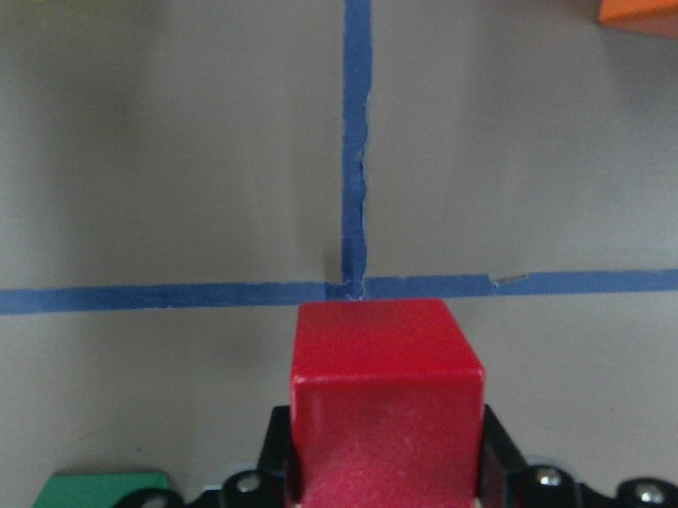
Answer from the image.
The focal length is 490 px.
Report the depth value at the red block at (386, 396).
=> 12.3 cm
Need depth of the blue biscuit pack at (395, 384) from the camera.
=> blue biscuit pack not visible
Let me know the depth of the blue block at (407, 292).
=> blue block not visible
